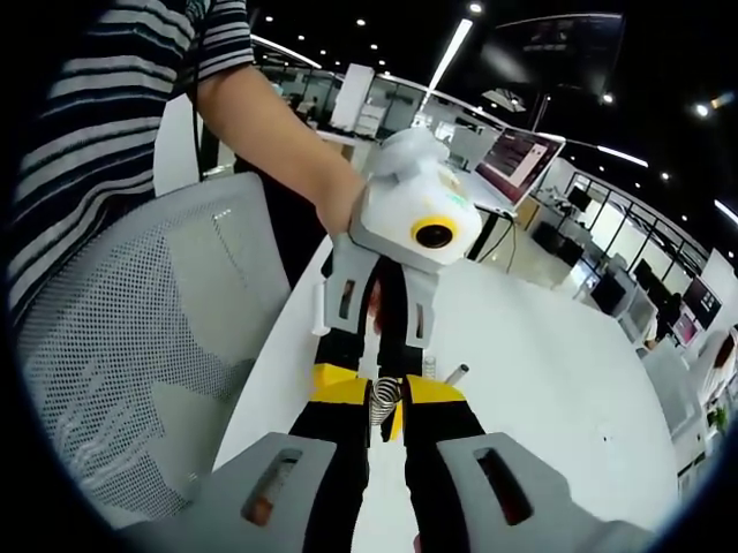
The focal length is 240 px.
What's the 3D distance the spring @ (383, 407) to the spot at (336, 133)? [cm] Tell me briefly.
Between the spring @ (383, 407) and the spot at (336, 133), the distance is 212.7 cm.

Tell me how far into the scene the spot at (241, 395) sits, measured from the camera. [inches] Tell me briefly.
In camera coordinates, the spot at (241, 395) has a depth of 7.6 in.

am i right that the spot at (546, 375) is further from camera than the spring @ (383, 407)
yes

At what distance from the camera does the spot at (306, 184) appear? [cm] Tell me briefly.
The camera is separated from the spot at (306, 184) by 20.9 cm.

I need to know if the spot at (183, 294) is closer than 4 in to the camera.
no

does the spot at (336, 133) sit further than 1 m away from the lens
yes

